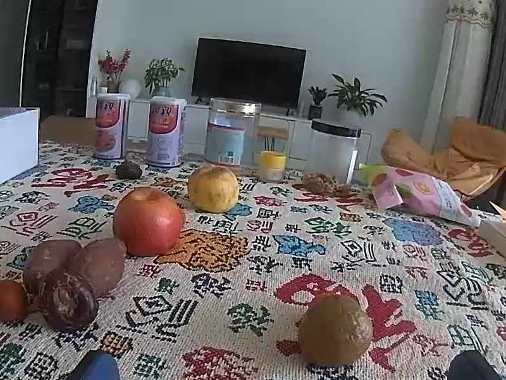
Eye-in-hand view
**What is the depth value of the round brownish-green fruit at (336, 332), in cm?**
23.8 centimeters

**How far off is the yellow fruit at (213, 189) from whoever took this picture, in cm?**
46.3 centimeters

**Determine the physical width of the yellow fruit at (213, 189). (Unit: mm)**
63 millimeters

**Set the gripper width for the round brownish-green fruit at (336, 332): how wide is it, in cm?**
4.8 centimeters

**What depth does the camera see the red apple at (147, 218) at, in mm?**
333 millimeters

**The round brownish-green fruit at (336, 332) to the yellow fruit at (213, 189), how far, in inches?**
11.0 inches

